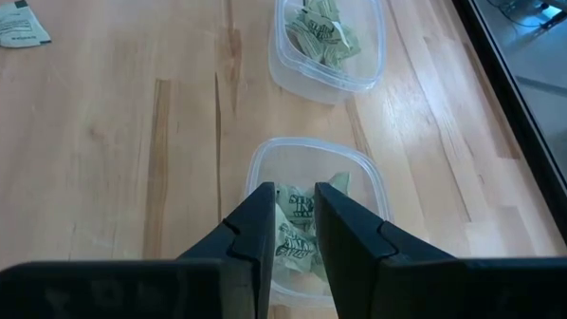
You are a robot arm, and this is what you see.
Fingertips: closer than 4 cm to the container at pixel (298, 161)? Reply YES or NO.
NO

